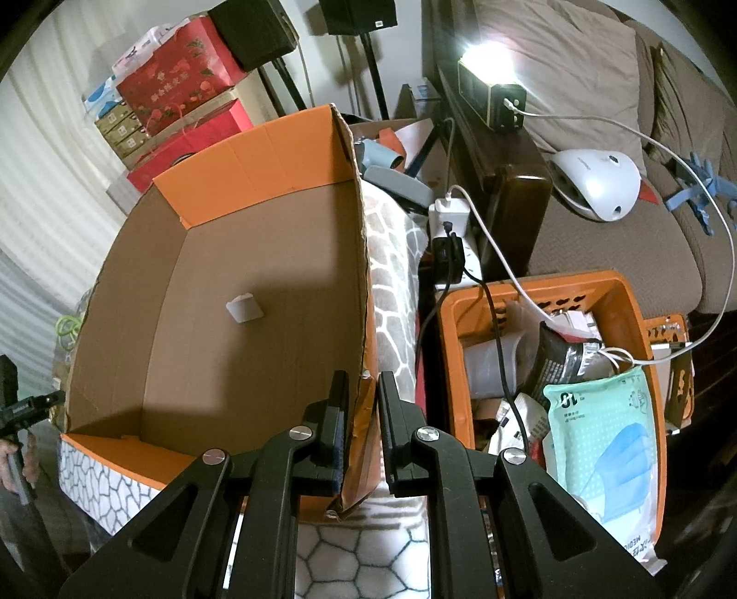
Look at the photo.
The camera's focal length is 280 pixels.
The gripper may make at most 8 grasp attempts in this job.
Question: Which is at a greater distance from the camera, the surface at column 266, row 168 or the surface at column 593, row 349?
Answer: The surface at column 266, row 168 is farther.

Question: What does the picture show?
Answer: A black two-fingered gripper is held over an open cardboard box with a small white object inside, in a cluttered room with a sofa and an orange basket.

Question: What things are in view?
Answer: Cardboard box, small white object, orange basket, power strip, cables, lit lamp, sofa, cushions, red bag, black gripper

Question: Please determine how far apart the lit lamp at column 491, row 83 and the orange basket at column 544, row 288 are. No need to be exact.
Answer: Approximately 281 mm.

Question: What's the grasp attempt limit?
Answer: 8 attempts

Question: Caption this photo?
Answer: Gripper above an open cardboard box

